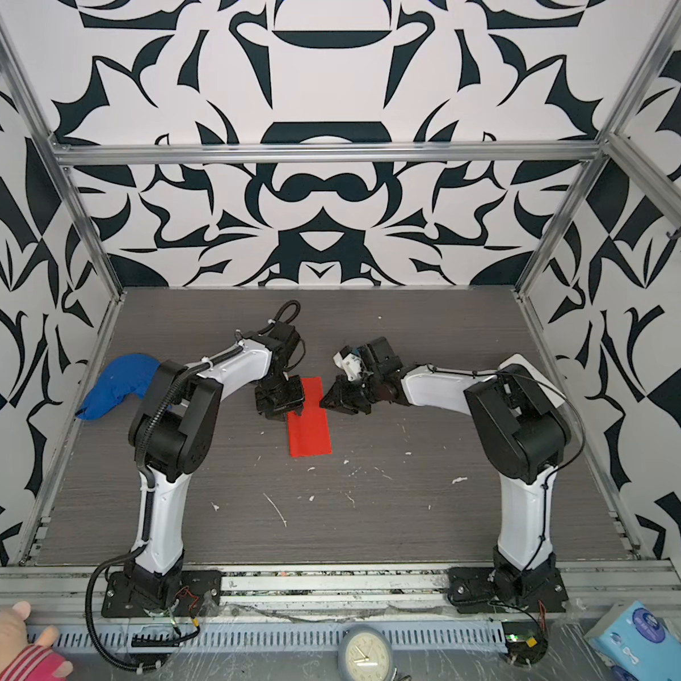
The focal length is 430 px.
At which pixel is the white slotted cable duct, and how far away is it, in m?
(242, 635), 0.715 m
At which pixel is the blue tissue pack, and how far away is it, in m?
(631, 642), 0.664 m
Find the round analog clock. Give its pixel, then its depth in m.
(365, 652), 0.663 m
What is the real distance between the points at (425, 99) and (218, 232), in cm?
58.4
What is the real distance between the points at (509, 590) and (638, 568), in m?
0.33
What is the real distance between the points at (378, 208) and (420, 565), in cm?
80.1
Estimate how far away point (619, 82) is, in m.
0.87
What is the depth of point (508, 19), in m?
0.78
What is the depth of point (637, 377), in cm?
87.0
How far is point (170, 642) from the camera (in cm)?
73.3
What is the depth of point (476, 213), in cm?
111.2
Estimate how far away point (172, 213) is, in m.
1.10
